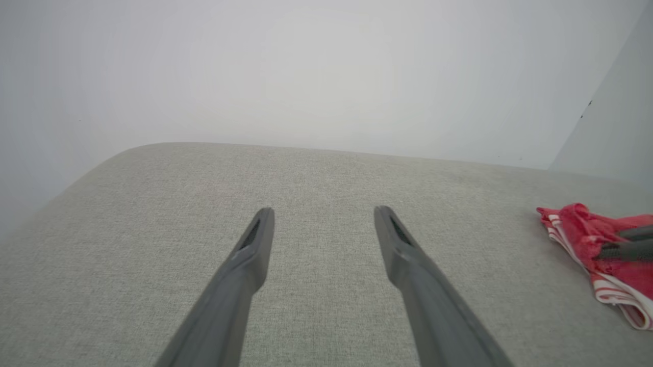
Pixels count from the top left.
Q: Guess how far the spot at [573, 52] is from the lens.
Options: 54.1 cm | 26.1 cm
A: 54.1 cm
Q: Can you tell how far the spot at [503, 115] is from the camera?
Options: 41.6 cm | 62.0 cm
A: 62.0 cm
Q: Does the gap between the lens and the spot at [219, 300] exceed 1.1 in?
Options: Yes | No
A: Yes
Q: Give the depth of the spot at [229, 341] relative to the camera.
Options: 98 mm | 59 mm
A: 59 mm
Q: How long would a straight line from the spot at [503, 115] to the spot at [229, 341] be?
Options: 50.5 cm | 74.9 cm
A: 74.9 cm
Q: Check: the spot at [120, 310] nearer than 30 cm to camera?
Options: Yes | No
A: Yes
